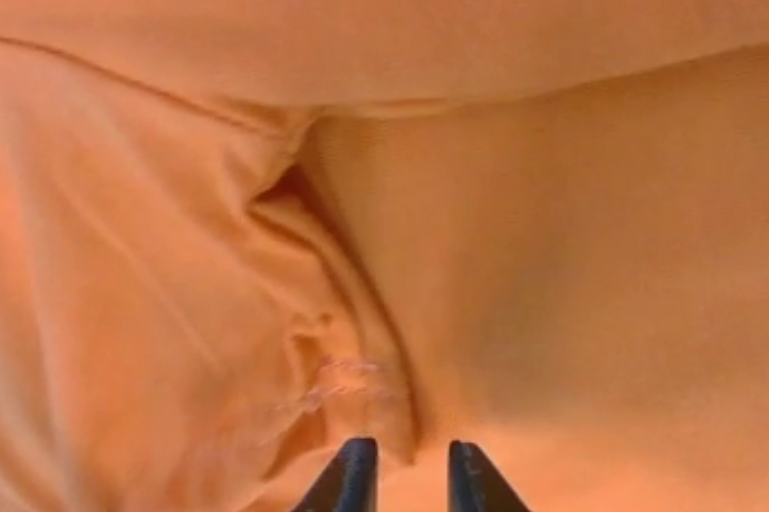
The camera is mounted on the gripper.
gap between jaw tips and the cloth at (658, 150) in cm? Roughly is fine. Format: JSON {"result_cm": 6}
